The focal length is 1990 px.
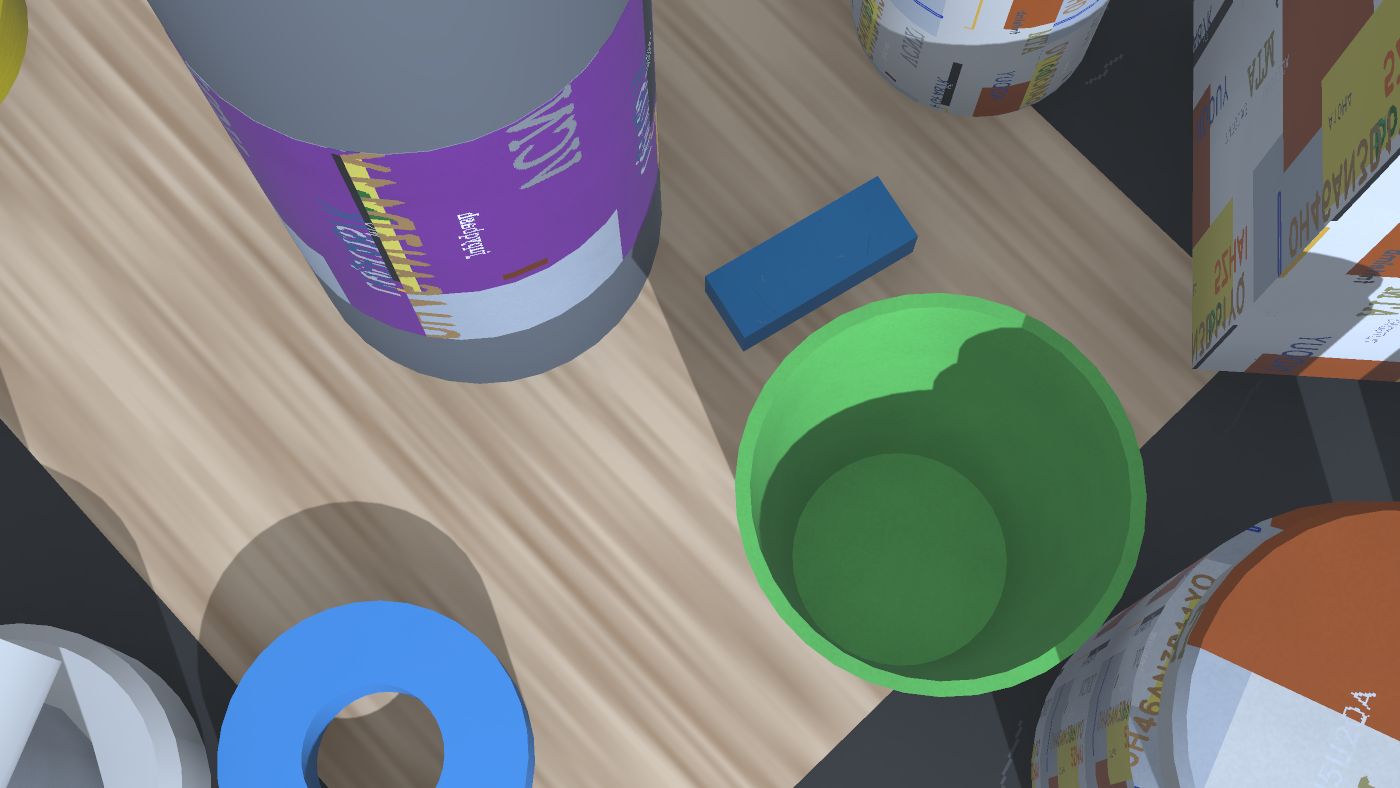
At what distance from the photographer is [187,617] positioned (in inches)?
18.58

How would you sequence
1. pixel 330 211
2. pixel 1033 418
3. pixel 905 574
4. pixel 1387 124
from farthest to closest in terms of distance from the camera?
1. pixel 905 574
2. pixel 1033 418
3. pixel 330 211
4. pixel 1387 124

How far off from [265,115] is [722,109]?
0.191 metres

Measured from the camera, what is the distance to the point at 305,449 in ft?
1.582

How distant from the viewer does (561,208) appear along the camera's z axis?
38.8 cm

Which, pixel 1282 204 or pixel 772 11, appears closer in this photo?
pixel 1282 204

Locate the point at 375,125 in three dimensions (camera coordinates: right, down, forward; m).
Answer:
(-0.053, -0.044, 0.323)

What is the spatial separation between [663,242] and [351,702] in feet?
0.442

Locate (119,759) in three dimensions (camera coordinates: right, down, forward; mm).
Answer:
(-125, 79, 430)

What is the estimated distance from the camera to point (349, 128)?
12.82 inches

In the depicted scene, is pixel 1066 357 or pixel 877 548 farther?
pixel 877 548

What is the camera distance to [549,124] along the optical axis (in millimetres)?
347

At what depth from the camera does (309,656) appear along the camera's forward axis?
17.75 inches

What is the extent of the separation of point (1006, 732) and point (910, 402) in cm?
8.3

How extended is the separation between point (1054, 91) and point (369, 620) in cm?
21.6

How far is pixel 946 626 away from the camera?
0.468 meters

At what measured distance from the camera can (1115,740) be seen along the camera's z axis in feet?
1.202
